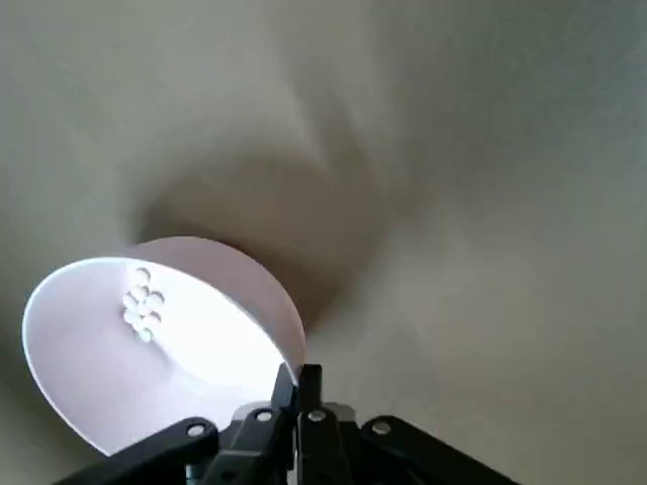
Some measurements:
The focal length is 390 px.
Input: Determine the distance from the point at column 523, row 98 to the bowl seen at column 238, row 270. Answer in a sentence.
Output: From the point at column 523, row 98 to the bowl seen at column 238, row 270 it is 12.3 cm.
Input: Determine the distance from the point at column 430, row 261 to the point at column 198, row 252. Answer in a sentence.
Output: From the point at column 430, row 261 to the point at column 198, row 252 it is 10.0 cm.
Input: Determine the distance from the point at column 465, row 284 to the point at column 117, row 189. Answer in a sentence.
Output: From the point at column 465, row 284 to the point at column 117, row 189 it is 16.7 cm.
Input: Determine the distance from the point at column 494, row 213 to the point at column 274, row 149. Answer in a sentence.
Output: From the point at column 494, row 213 to the point at column 274, row 149 it is 9.6 cm.
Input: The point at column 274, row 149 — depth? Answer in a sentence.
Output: The camera is separated from the point at column 274, row 149 by 16.4 cm.
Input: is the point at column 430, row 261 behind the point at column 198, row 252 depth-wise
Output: yep
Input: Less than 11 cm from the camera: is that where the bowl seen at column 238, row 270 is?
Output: nope
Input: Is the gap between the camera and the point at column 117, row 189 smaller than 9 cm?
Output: nope
